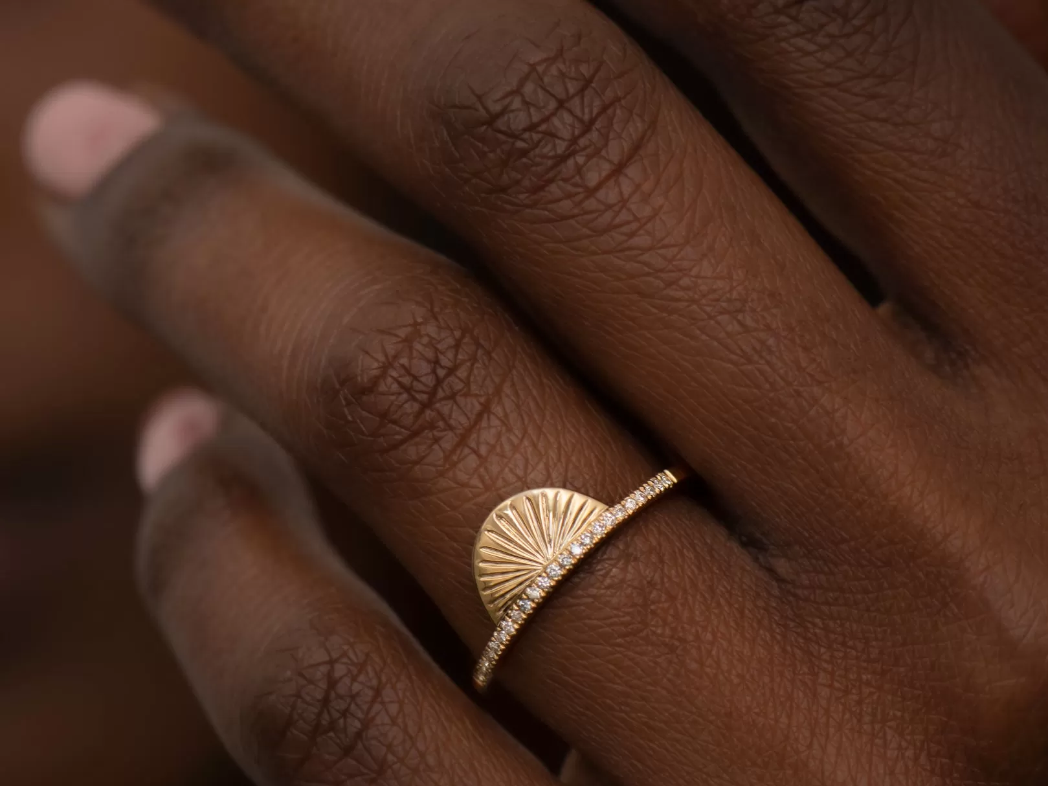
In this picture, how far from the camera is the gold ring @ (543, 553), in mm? 111
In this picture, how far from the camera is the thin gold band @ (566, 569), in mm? 111
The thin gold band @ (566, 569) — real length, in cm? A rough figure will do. 2
